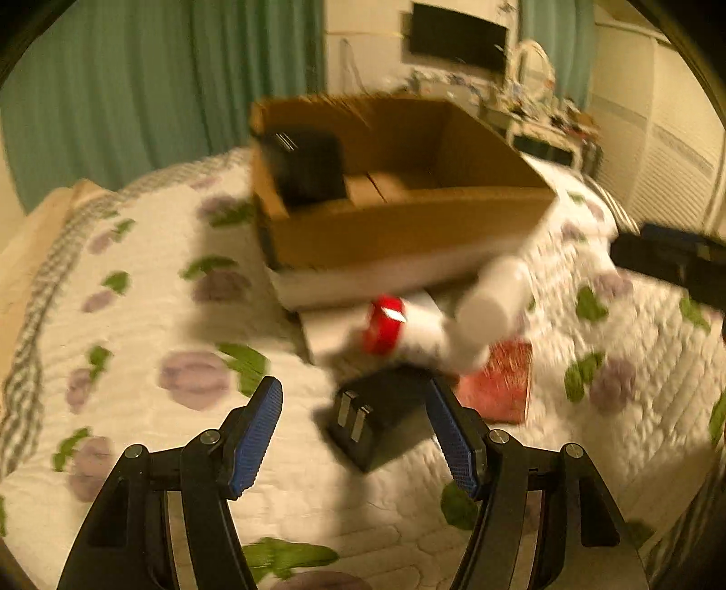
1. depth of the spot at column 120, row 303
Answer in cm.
Judging by eye, the spot at column 120, row 303 is 19.0 cm from the camera.
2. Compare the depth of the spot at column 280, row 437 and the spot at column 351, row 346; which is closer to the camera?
In this photo, of the spot at column 280, row 437 and the spot at column 351, row 346, the one closer to the camera is the spot at column 280, row 437.
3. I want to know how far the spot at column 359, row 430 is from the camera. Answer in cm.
The range from the camera to the spot at column 359, row 430 is 12.8 cm.
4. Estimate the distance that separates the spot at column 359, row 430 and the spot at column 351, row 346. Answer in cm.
The distance from the spot at column 359, row 430 to the spot at column 351, row 346 is 6.4 cm.
